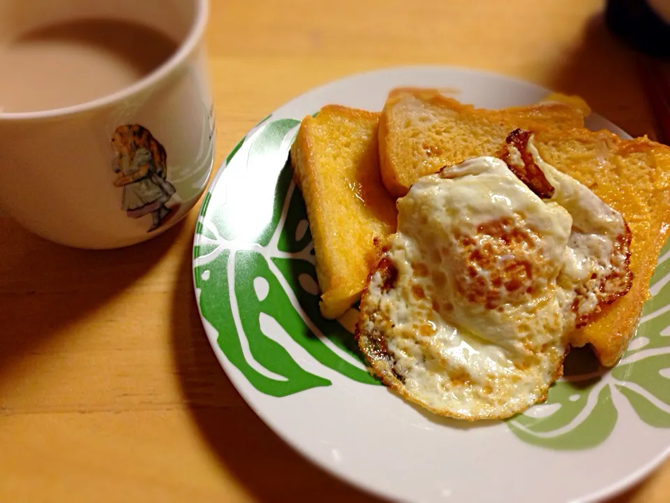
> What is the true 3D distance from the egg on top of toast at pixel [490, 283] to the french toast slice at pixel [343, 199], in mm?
65 mm
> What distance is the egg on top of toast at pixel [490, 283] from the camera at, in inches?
11.1 in
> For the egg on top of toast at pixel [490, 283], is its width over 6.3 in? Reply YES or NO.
NO
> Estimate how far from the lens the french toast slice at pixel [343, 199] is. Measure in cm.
31.2 cm
